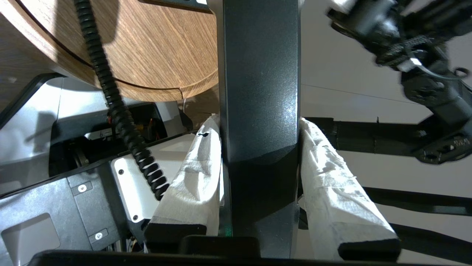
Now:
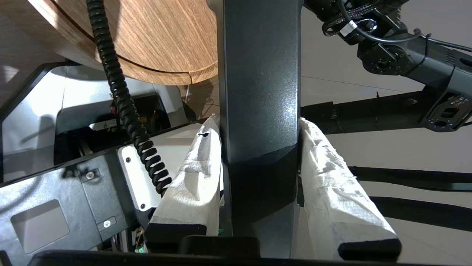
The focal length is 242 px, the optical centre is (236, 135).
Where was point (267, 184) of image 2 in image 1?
moved
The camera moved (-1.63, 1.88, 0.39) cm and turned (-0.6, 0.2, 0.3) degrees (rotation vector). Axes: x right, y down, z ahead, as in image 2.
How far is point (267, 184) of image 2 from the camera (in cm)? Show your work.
In image 1: it moved, so can't triangulate
Depth ≈ 12.4 cm
